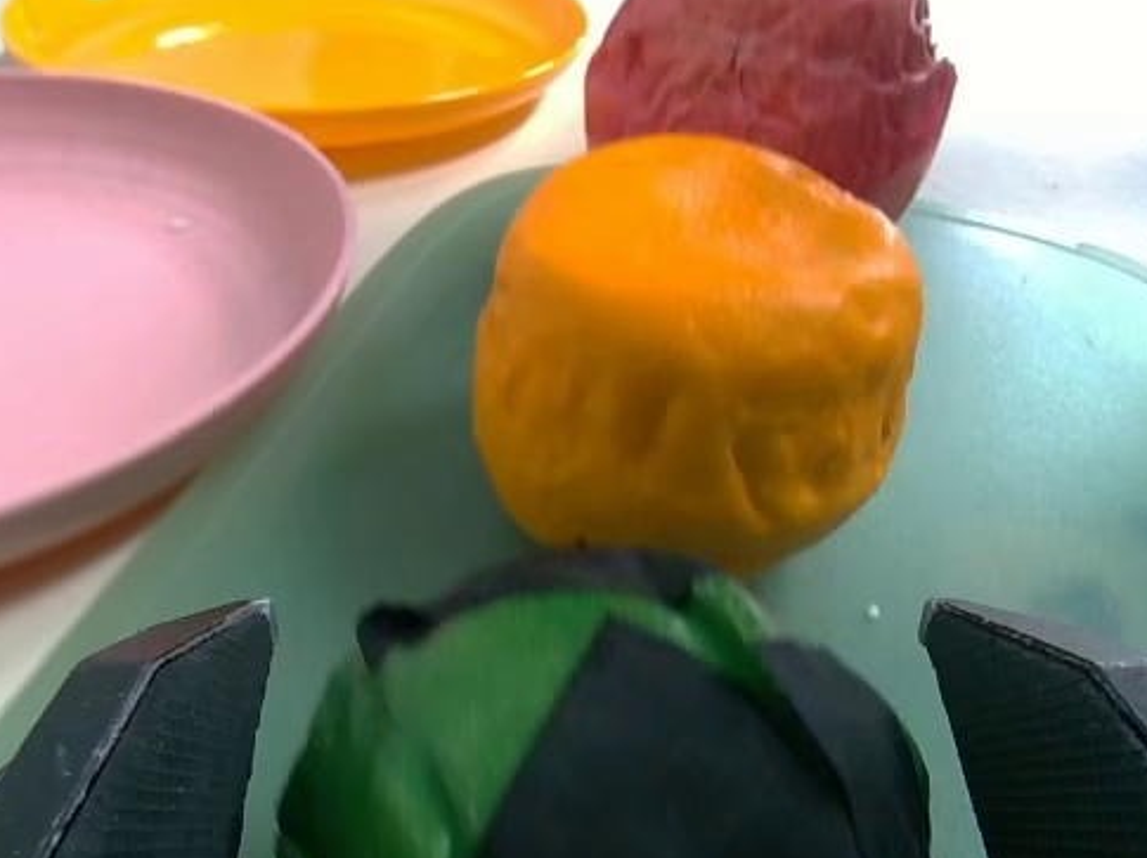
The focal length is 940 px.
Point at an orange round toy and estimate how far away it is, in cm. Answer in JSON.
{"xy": [701, 317], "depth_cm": 11.8}
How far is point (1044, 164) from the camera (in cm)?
30.5
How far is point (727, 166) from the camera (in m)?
0.141
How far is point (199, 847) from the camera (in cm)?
8.0
